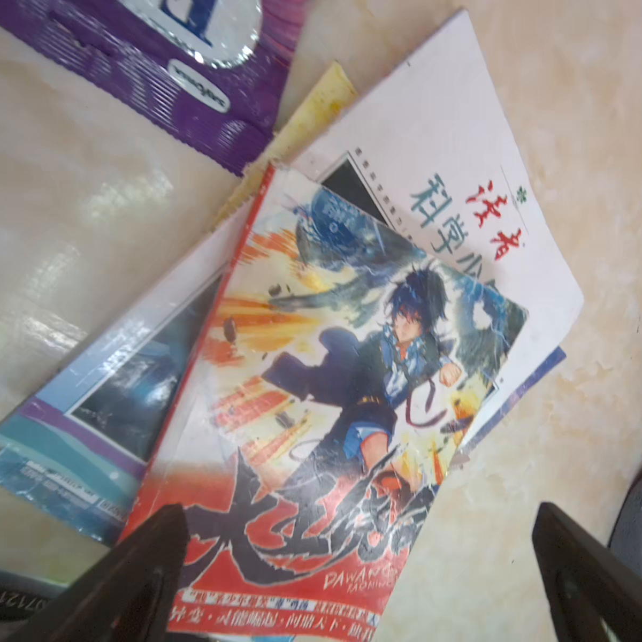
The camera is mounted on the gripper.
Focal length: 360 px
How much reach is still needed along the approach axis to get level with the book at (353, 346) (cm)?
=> 8.2
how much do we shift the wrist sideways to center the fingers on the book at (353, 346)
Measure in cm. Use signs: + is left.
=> 0.3
